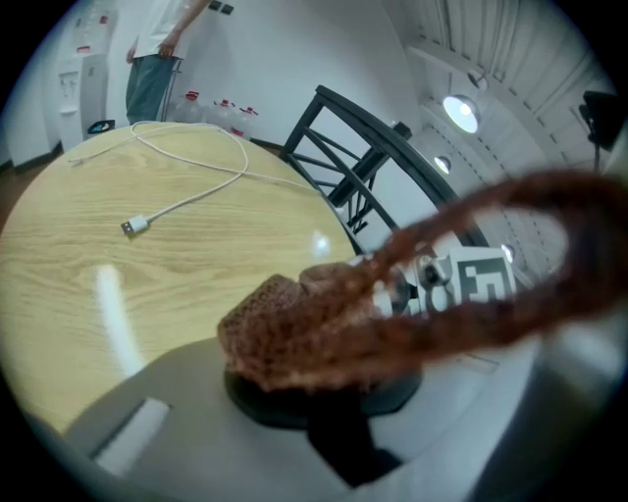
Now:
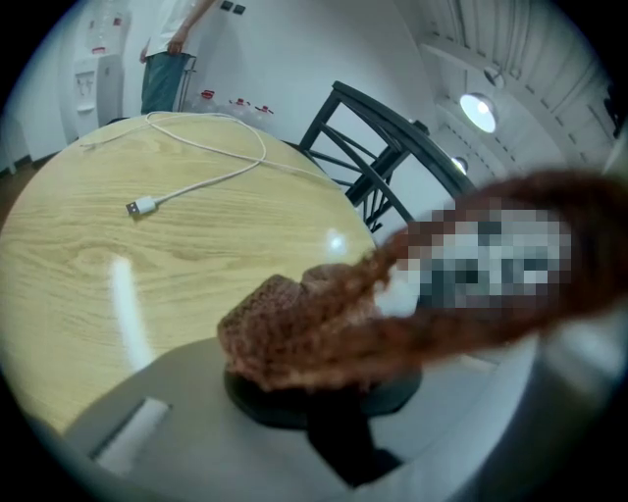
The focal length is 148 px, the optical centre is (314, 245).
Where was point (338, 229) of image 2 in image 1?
[319, 237]
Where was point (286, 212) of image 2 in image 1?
[267, 222]
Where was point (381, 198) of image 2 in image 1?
[364, 199]
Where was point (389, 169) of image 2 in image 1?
[372, 170]
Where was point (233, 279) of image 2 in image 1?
[222, 288]
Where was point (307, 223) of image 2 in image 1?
[288, 231]
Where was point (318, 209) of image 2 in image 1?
[298, 217]
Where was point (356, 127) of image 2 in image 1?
[340, 129]
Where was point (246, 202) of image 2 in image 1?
[231, 215]
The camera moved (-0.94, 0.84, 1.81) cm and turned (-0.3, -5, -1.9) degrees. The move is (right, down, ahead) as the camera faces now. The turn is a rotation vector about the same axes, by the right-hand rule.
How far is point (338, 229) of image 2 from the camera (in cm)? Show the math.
Match in image 1: (319, 237)
Lens distortion: small
With the camera's turn undone = (319, 237) rotated by (0.3, 5, 1.9) degrees = (332, 237)
Parallax in y = 237 - 229 = 8 px, too small to triangulate
Depth ~ 23.0 cm
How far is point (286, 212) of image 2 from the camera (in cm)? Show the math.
Match in image 1: (267, 222)
Lens distortion: small
With the camera's turn undone = (267, 222) rotated by (0.3, 5, 1.9) degrees = (282, 220)
Parallax in y = 220 - 212 = 8 px, too small to triangulate
Depth ~ 18.7 cm
